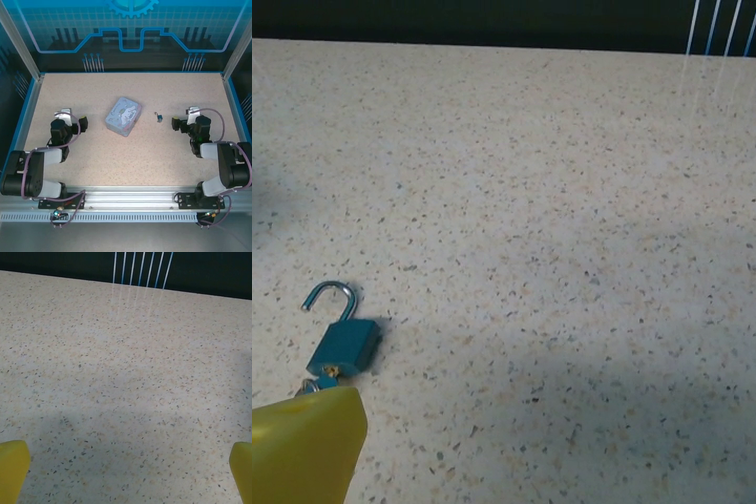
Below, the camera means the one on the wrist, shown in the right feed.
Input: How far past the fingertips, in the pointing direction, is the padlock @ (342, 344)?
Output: 7.7 centimetres
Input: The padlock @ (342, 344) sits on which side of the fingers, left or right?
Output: Left
